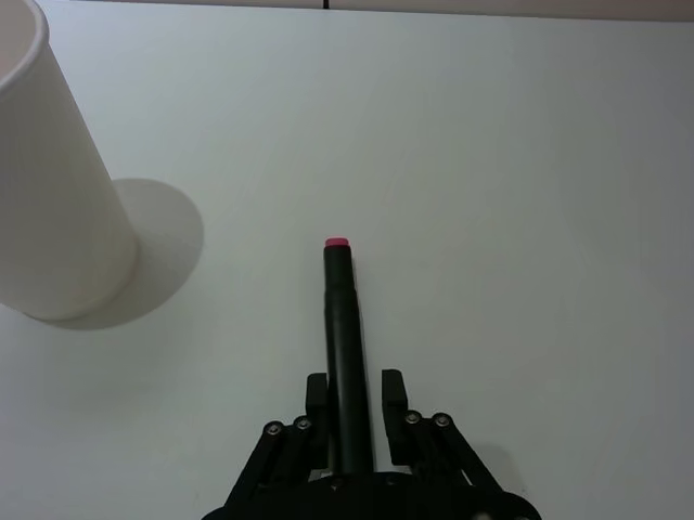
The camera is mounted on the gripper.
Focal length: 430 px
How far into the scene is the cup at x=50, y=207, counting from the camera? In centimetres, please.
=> 14.6 centimetres
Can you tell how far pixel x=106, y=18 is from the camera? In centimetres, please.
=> 33.0 centimetres
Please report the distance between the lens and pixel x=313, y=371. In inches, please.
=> 7.7 inches
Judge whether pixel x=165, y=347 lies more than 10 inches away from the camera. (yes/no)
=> No
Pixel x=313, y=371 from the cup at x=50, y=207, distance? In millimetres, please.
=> 122 millimetres
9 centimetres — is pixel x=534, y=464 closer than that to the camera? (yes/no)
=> No
